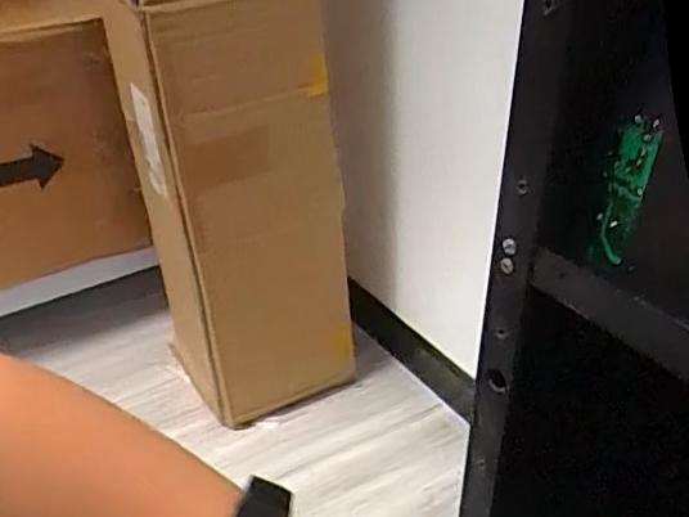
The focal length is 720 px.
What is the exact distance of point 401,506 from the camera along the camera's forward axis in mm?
855

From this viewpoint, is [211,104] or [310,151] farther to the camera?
[310,151]

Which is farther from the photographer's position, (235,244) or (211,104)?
(235,244)

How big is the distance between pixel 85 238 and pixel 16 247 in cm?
9.3

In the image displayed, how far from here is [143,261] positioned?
109.7 cm

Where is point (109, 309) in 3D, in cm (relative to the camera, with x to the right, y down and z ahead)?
(-40.1, 8.7, 123.7)

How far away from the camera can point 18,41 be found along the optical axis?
2.837ft

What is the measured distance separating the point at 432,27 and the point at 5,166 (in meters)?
0.589

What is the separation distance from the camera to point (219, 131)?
78.5 cm

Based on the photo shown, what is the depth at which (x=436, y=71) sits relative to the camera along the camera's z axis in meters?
1.018

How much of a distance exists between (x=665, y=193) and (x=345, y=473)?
2.292ft

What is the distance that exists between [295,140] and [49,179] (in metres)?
0.354

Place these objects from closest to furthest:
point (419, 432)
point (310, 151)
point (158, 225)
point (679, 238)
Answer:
point (679, 238)
point (310, 151)
point (419, 432)
point (158, 225)

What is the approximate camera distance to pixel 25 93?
2.961ft

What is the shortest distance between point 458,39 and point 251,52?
359mm

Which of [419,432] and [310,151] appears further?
[419,432]

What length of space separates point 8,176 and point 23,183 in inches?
0.81

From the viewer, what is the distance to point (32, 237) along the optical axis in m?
0.998

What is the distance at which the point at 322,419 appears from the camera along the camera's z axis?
98.3cm

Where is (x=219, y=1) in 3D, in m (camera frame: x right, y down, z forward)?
(-0.127, -0.260, 0.733)

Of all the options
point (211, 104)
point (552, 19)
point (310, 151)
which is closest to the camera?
point (552, 19)

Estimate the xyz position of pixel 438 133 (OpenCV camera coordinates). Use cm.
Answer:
(14.2, -18.8, 108.5)

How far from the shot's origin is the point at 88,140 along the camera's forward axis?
3.142 feet
